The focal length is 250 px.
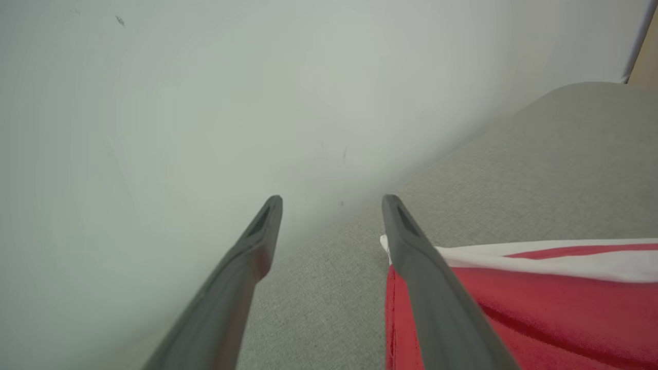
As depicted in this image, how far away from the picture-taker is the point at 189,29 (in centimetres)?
25.4

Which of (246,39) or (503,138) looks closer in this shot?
(246,39)

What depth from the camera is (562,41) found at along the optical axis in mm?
558

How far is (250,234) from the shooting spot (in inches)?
3.51

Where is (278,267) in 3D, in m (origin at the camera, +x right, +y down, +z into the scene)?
(-0.053, 0.075, 0.262)

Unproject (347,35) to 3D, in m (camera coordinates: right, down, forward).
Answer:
(0.025, -0.217, 0.333)

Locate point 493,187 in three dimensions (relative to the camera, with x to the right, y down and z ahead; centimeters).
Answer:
(18.8, -1.0, 28.3)

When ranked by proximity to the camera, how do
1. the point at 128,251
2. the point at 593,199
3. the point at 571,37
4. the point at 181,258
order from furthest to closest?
1. the point at 571,37
2. the point at 181,258
3. the point at 128,251
4. the point at 593,199

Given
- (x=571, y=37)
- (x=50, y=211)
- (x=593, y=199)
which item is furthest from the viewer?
(x=571, y=37)

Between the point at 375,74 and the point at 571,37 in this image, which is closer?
the point at 375,74

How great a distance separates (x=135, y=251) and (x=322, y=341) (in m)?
0.29

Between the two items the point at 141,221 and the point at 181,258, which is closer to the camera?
the point at 141,221

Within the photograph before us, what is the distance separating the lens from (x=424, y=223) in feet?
0.86

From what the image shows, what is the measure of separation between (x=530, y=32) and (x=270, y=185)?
61.5 cm

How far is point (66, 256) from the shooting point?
28.8 centimetres

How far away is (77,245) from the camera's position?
11.40 inches

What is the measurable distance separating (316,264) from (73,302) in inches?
13.46

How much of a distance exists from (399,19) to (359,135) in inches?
6.85

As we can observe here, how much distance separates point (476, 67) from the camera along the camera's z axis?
467mm

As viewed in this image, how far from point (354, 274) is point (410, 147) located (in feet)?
1.07

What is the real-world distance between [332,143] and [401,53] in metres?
0.17

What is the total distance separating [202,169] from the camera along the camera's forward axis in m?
0.32

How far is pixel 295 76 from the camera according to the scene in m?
0.33
